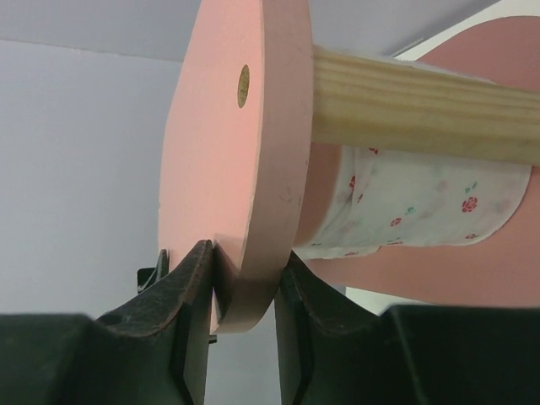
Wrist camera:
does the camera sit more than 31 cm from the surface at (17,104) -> Yes
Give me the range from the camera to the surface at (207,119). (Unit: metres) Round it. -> 0.16 m
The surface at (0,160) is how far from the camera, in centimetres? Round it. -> 54 cm
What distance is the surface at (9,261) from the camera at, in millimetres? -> 543 mm
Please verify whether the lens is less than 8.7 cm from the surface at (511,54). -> No
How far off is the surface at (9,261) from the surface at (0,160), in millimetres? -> 157 mm
